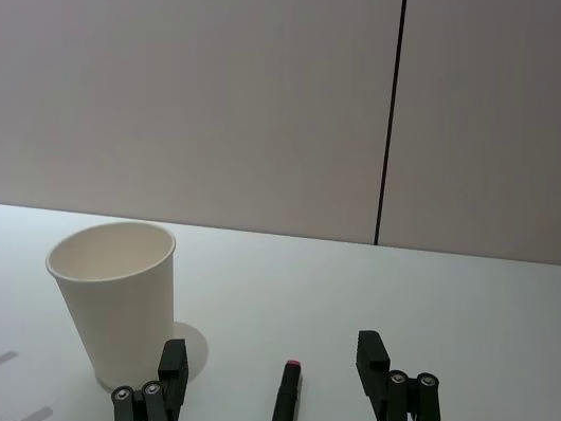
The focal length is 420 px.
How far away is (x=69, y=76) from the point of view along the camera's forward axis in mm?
518

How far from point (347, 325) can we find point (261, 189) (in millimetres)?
215

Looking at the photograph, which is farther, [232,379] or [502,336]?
[502,336]

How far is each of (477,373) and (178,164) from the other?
1.345ft

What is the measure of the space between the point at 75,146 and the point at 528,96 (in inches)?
21.46

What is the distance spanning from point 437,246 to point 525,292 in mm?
108

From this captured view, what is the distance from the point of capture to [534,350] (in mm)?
375

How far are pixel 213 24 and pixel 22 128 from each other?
1.010 feet

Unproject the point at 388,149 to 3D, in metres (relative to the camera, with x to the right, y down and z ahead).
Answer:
(0.124, -0.070, 0.488)

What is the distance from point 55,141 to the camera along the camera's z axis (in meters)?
0.560

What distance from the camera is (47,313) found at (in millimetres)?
407

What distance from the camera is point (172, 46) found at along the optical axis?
0.483m

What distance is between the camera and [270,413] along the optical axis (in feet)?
1.012

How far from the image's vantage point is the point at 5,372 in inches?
13.27

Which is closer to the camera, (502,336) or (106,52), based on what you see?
(502,336)

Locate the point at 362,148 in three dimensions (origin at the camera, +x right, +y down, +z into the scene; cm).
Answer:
(9.5, -7.2, 49.4)

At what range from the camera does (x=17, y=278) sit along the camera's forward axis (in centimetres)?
45.9

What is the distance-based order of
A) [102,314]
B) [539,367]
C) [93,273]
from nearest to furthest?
[102,314] < [93,273] < [539,367]

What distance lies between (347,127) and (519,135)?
179 millimetres

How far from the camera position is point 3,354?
35.5cm

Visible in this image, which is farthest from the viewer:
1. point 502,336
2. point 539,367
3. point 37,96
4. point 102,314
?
point 37,96

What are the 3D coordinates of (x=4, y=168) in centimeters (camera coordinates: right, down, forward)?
(-40.4, -6.2, 59.0)

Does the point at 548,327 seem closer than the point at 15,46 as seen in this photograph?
Yes
